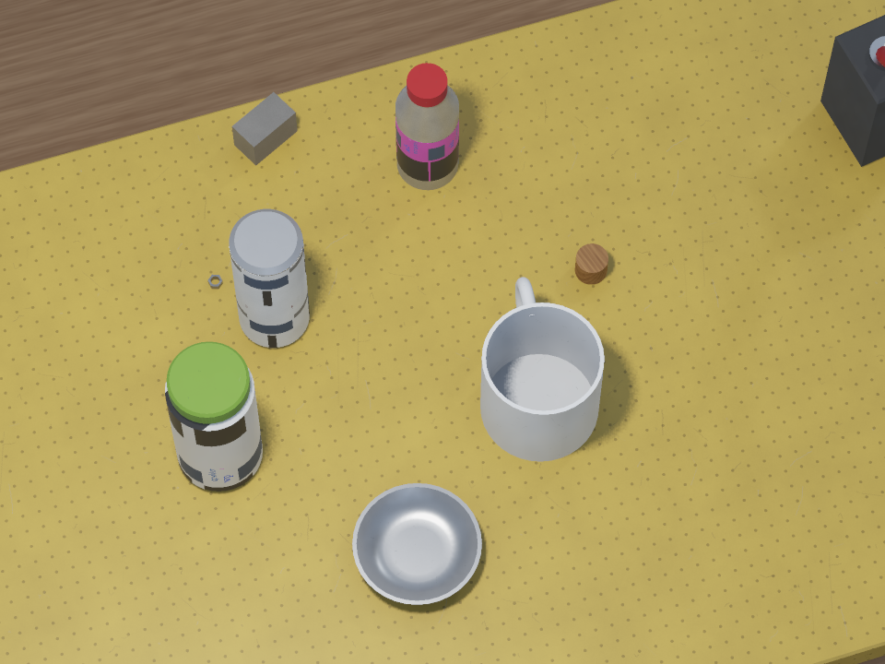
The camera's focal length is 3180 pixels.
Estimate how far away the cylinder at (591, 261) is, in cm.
240.4
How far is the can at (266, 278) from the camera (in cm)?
231.7
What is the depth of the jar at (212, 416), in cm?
223.0
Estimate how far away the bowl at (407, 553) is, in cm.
235.9
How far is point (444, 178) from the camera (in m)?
2.423
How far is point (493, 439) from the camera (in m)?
2.344
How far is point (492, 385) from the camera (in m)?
2.269
